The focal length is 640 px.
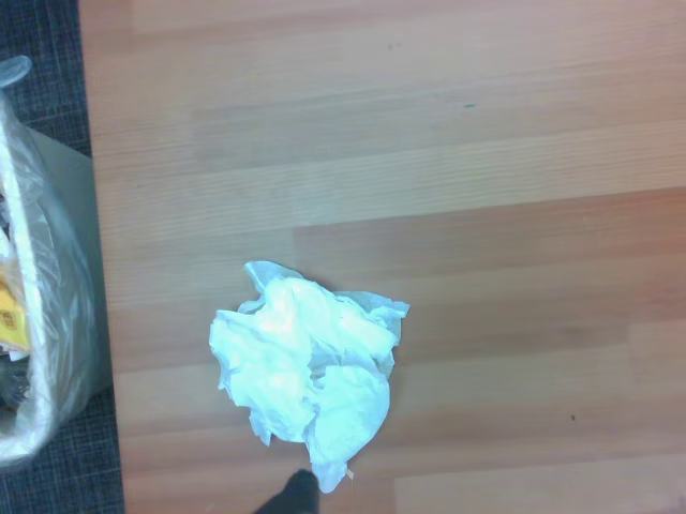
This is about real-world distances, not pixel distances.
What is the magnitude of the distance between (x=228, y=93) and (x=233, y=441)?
236mm

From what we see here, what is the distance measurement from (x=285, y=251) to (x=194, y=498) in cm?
17.7

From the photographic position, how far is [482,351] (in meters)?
0.431

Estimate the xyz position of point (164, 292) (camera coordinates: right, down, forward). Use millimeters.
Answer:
(-127, 22, 438)

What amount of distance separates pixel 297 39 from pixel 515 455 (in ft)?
1.037

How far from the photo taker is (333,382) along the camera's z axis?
0.411 m

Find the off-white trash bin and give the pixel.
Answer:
(48, 352)

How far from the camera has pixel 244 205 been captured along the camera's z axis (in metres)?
0.438

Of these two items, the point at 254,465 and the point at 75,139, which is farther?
the point at 75,139

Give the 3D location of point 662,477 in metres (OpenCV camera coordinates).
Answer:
(0.205, 0.143, 0.427)

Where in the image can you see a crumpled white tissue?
[308,371]

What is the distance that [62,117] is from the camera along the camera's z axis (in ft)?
3.459

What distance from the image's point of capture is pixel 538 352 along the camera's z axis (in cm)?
43.0

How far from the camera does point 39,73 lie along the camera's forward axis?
3.465 ft

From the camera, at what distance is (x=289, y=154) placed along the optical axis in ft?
1.438

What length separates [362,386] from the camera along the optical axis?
0.415 meters

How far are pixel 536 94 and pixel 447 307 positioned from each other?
0.155 m

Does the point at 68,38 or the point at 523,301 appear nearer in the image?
the point at 523,301
